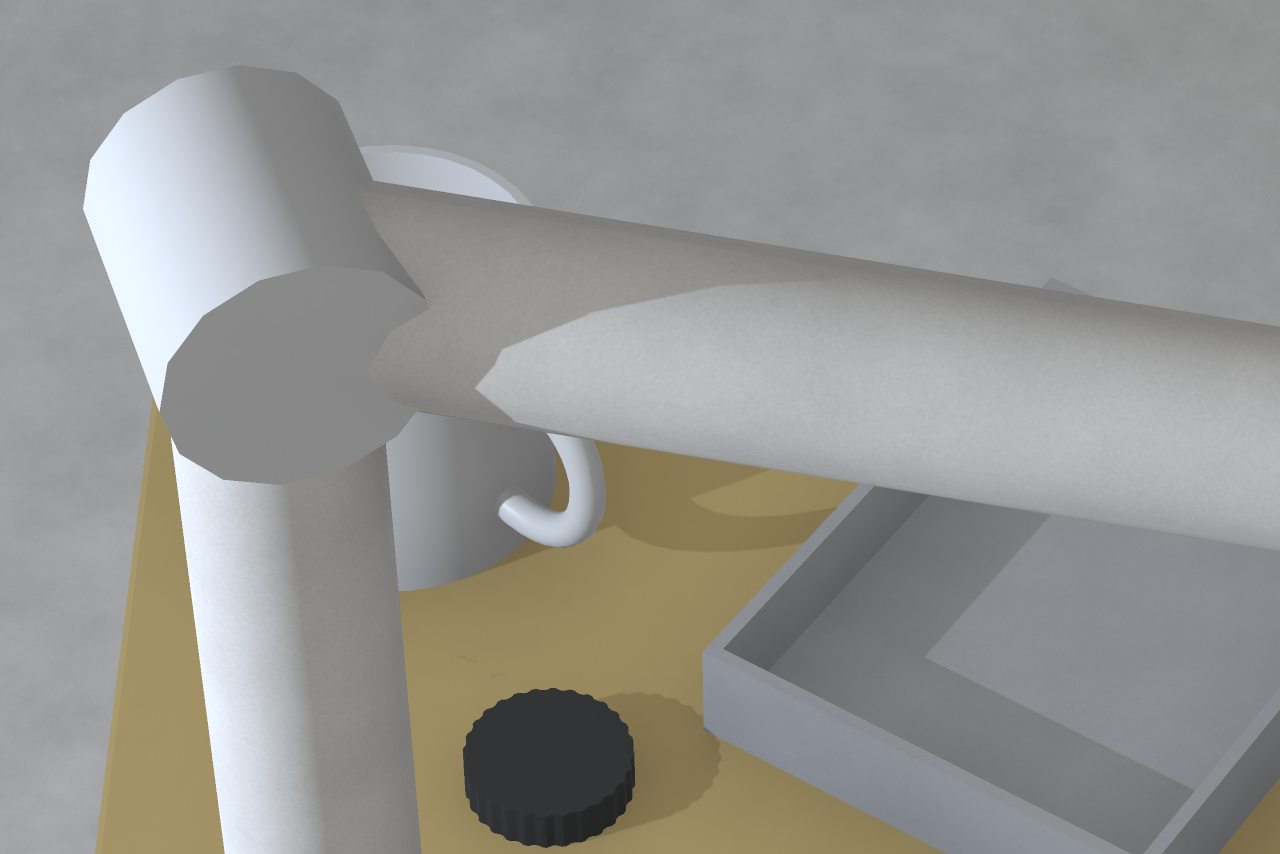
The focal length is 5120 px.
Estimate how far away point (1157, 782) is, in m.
1.37
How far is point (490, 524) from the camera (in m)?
1.42
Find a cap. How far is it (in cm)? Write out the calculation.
Location: (549, 767)
Edge pixels: (464, 772), (634, 763)
Apparent size = √((634 - 464)² + (772 - 763)²) = 170 px
Physical size ≈ 4.5 cm
Distance = focal length × physical size / apparent size = 5120 × 4.5 / 170 = 135.5 cm
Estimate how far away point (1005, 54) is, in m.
2.92
